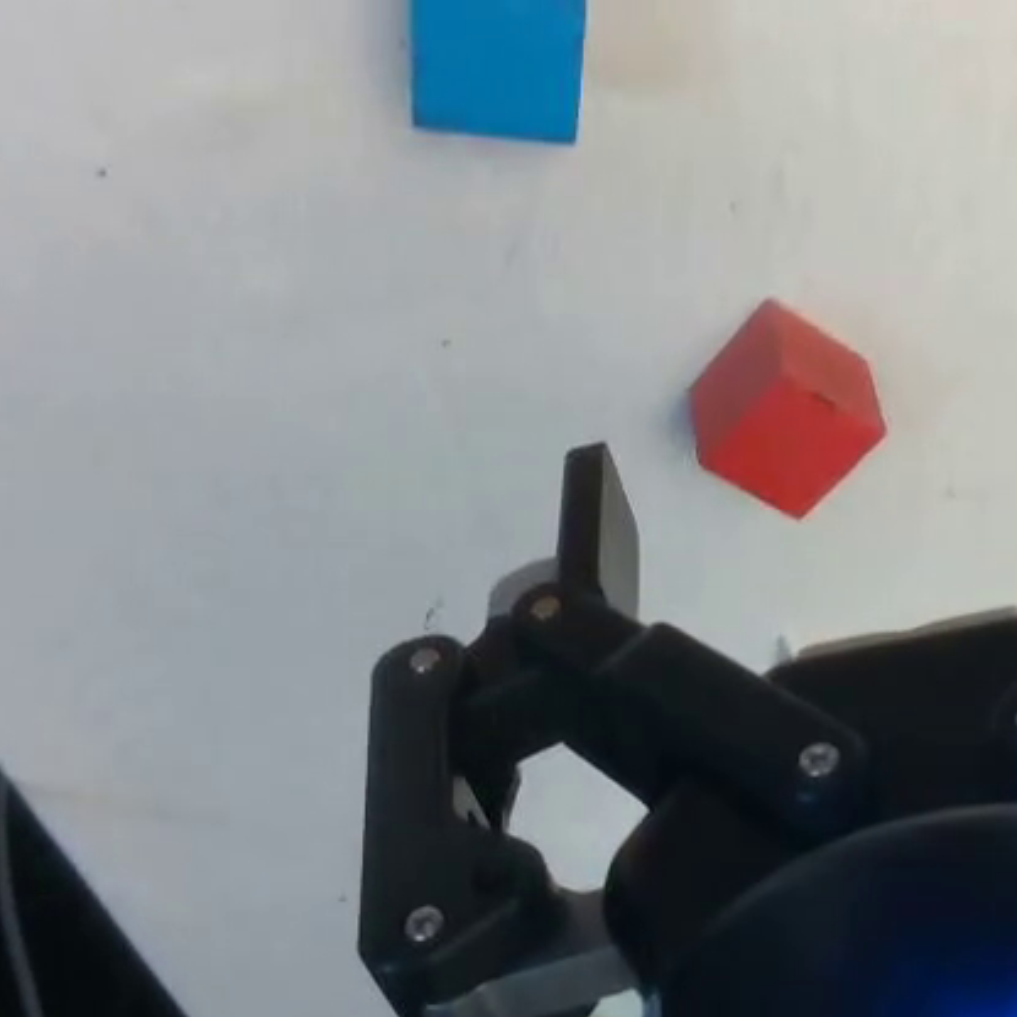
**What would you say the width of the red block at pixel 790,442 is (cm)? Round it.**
7 cm

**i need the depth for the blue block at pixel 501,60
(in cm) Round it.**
43 cm

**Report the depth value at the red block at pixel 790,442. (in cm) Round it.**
54 cm

